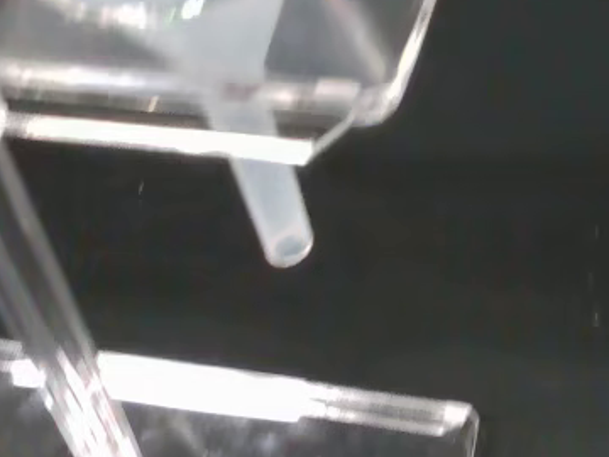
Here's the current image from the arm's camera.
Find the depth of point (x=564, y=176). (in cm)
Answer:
39.7 cm
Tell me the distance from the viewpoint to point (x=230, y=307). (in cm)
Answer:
36.4 cm
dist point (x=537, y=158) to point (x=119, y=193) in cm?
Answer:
16.6 cm
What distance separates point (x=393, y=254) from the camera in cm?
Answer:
37.5 cm
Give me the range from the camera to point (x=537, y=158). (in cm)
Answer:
40.7 cm
